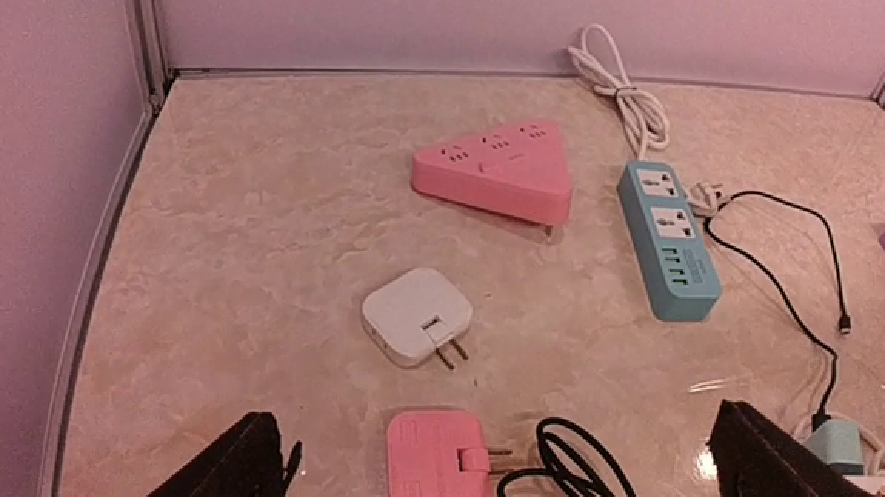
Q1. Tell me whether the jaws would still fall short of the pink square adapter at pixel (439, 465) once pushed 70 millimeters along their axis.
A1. Yes

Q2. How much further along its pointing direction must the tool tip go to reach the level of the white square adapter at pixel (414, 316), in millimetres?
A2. 208

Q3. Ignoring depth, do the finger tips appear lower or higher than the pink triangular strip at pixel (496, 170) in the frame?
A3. Lower

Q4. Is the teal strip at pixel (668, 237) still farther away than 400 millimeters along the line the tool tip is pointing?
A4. No

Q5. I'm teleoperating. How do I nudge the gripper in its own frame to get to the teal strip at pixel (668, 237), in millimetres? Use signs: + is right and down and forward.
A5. [145, 145, 293]

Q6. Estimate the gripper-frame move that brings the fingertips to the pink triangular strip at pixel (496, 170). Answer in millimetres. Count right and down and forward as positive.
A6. [6, 101, 329]

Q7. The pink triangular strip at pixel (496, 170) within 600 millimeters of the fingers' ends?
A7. Yes

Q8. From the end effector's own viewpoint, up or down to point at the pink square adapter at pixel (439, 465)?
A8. down

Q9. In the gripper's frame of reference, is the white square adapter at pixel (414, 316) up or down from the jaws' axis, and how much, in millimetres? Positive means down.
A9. 149

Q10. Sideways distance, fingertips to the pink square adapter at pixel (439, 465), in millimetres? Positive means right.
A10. -29

